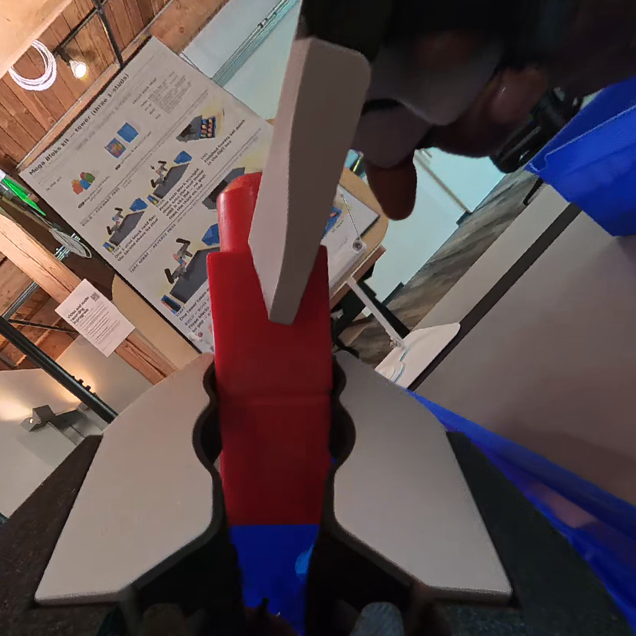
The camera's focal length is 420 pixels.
Operator: How much distance separates the camera from the blue block at <267, 558> (cm)? Answer in a sentence.
Robot: The blue block at <267, 558> is at a depth of 27.9 cm.
Operator: How far into the scene is the red block at <273, 454>, counting from the camera (cm)? Answer in a sentence.
Robot: By my estimate, the red block at <273, 454> is 11.1 cm from the camera.
Operator: Give me the depth of point <338, 163>. In cm, please. Answer in a sentence.
Robot: The camera is separated from point <338, 163> by 9.2 cm.
Operator: Quick one: point <44, 361> nearer the lens than point <619, 523>? Yes or no?
Robot: no
Operator: ok so point <327, 540> and point <261, 110>, which one is further away from the camera in this shot
Answer in a sentence.
Robot: Of point <327, 540> and point <261, 110>, the one farther from the camera is point <261, 110>.
